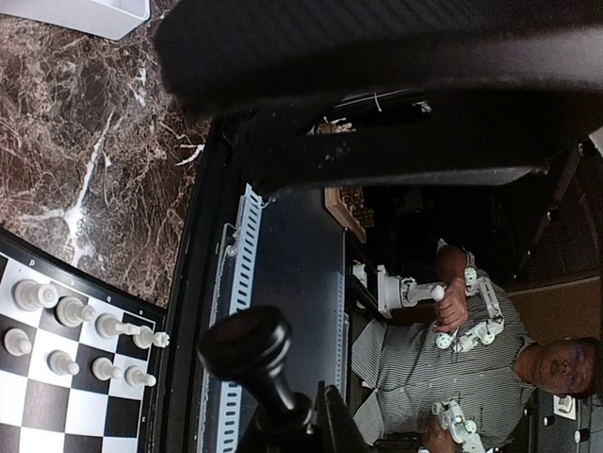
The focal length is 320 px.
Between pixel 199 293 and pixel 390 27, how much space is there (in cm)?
31.5

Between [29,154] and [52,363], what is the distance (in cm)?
13.8

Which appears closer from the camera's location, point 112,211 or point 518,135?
point 518,135

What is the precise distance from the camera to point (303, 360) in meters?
0.493

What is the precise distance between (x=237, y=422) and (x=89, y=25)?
0.422 metres

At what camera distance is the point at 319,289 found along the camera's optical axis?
0.602 metres

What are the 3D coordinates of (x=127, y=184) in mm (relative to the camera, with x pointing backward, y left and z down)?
(-247, 140, -37)

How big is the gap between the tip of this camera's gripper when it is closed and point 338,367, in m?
0.604

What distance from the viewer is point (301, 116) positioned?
0.252 feet

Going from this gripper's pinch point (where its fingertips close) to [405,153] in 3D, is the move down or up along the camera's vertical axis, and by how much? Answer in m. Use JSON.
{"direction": "up", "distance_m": 0.072}

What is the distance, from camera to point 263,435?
0.212 feet

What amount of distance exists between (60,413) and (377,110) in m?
0.749

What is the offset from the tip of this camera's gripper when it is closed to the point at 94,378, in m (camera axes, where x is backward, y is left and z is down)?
(-0.081, 0.137, 0.048)

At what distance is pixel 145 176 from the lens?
26.8 cm

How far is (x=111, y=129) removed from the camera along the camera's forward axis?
235 millimetres

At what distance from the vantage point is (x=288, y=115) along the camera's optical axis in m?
0.077

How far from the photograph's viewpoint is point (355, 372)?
29.89 inches

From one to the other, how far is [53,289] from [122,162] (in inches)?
5.68

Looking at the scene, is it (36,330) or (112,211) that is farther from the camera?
(112,211)

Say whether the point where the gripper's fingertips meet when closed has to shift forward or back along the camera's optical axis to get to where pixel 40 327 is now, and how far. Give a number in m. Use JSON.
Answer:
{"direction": "forward", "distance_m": 0.055}

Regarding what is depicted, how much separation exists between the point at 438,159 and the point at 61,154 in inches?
9.42

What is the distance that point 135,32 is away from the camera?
0.851 ft

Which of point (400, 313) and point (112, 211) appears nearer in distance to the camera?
point (112, 211)

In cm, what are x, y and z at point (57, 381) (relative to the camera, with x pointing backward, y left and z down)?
(-14.8, 14.7, 9.5)

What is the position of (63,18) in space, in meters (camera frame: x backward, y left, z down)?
(-0.173, 0.182, -0.165)

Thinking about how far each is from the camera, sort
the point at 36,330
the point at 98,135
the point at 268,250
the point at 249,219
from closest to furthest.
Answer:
the point at 36,330
the point at 98,135
the point at 249,219
the point at 268,250

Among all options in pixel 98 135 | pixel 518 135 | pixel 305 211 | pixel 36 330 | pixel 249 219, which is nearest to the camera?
pixel 518 135
